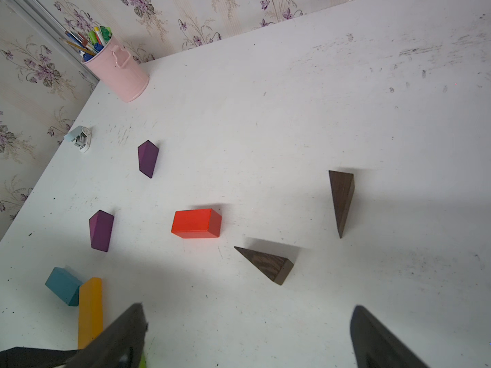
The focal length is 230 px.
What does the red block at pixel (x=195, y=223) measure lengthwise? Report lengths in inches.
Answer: Best guess, 2.6 inches.
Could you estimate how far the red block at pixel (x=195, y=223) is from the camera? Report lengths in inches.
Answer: Looks like 11.8 inches.
